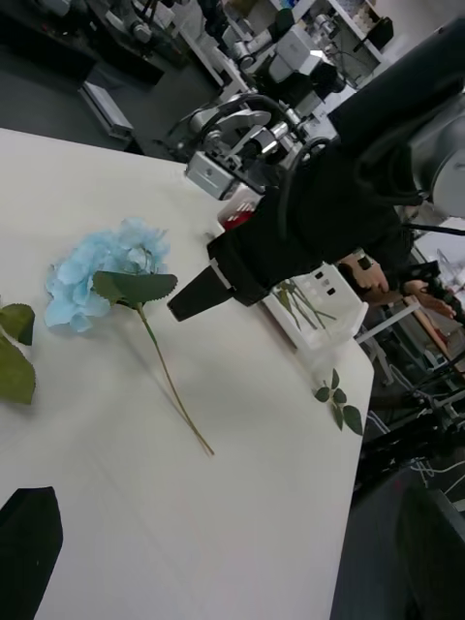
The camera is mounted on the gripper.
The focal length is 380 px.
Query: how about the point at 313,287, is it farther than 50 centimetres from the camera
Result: Yes.
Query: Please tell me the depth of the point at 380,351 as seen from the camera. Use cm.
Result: 379.9 centimetres.
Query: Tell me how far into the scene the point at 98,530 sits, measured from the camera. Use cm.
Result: 30.1 centimetres.
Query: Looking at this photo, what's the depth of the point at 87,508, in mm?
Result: 305 millimetres.
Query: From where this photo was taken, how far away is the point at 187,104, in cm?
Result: 420.9 centimetres.
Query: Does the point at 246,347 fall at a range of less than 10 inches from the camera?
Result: No.
